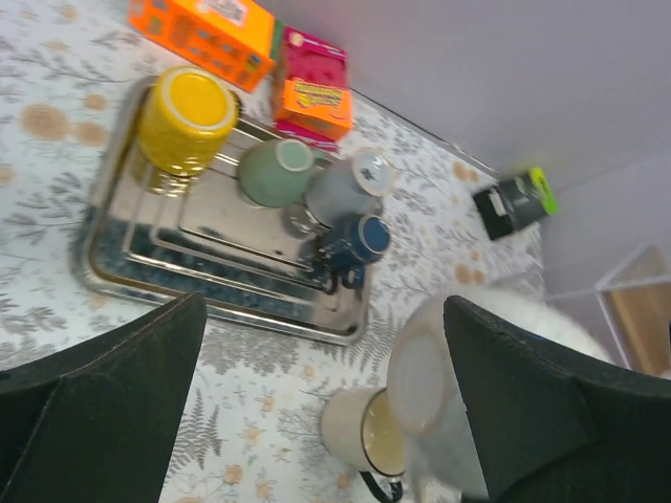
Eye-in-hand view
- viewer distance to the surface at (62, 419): 0.071m
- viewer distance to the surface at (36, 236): 0.376m
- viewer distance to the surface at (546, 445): 0.081m
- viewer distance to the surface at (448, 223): 0.710m
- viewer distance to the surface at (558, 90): 0.646m
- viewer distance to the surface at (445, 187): 0.731m
